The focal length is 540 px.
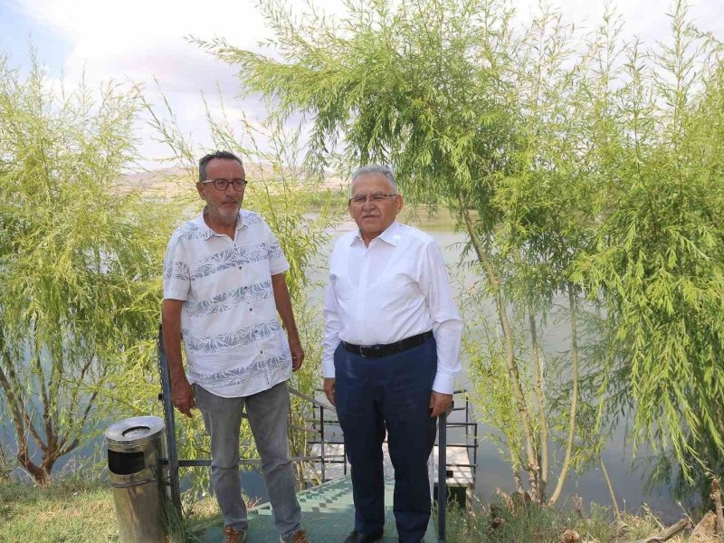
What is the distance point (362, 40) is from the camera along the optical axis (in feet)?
12.0

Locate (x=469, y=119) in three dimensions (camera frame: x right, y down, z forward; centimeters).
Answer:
(76, -107, 382)

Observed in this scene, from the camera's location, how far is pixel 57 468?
7.71m

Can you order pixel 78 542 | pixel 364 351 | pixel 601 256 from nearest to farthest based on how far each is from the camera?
1. pixel 364 351
2. pixel 78 542
3. pixel 601 256

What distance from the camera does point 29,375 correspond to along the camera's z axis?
5033mm

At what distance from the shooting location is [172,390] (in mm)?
1891

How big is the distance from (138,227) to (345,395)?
381 centimetres

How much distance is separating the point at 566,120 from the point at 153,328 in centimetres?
381

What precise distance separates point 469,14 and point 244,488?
7.37m

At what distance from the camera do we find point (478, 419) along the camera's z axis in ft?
16.9

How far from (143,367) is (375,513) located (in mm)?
3218

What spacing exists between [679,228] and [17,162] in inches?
203

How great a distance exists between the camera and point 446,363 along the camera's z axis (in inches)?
69.1

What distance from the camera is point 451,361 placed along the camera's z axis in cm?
175

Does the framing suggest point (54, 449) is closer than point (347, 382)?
No

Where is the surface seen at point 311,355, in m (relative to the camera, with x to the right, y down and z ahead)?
(-0.51, 0.85, 5.51)

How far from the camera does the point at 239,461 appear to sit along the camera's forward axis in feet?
6.44

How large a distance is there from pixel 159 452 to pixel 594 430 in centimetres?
339

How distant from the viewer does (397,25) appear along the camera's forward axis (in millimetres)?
3709

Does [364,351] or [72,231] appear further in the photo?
[72,231]

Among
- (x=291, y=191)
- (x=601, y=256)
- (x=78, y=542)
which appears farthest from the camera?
(x=291, y=191)

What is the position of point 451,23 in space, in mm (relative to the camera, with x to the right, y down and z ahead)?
(615, -1705, 3724)

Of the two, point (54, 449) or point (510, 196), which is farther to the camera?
point (54, 449)
